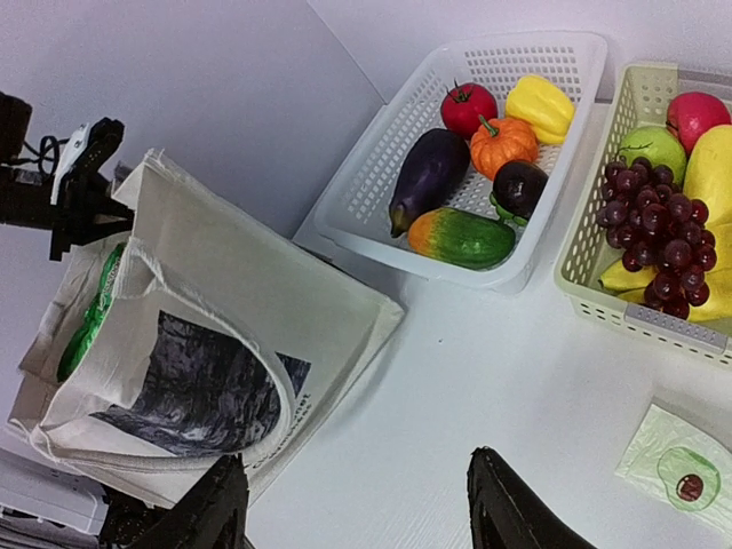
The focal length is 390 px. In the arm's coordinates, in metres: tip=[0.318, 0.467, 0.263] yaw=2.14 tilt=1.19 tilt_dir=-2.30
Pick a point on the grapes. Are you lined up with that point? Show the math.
Grapes: at (650, 235)
Where the gripper would land, going straight down: (533, 495)
Offset right in the image ≈ 0.147 m
Offset up in the image ≈ 0.148 m
Image right, in the arm's axes = (cos(yaw), sin(yaw)) = (cos(2.14), sin(2.14)) = (-0.539, 0.842)
Image up, in the arm's axes = (-sin(yaw), cos(yaw)) = (-0.842, -0.539)
Move = offset right × image right + offset up × image up = 0.147 × (-0.539, 0.842) + 0.148 × (-0.842, -0.539) = (-0.204, 0.044) m
Goal = tip + move = (0.318, 0.467) + (-0.204, 0.044) = (0.114, 0.511) m
Length of the move = √((-0.204)² + 0.044²) = 0.209 m
Lined up (within 0.02 m)? 0.209 ≥ 0.02, so no
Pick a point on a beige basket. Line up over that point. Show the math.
Beige basket: at (595, 195)
Where the gripper would land, going straight down: (533, 495)
Offset right in the image ≈ 0.125 m
Offset up in the image ≈ 0.214 m
Image right, in the arm's axes = (cos(yaw), sin(yaw)) = (cos(2.14), sin(2.14)) = (-0.539, 0.842)
Image up, in the arm's axes = (-sin(yaw), cos(yaw)) = (-0.842, -0.539)
Move = offset right × image right + offset up × image up = 0.125 × (-0.539, 0.842) + 0.214 × (-0.842, -0.539) = (-0.248, -0.010) m
Goal = tip + move = (0.318, 0.467) + (-0.248, -0.010) = (0.070, 0.457) m
Length of the move = √((-0.248)² + (-0.010)²) = 0.248 m
Lined up before the move (within 0.02 m)? 0.248 ≥ 0.02, so no
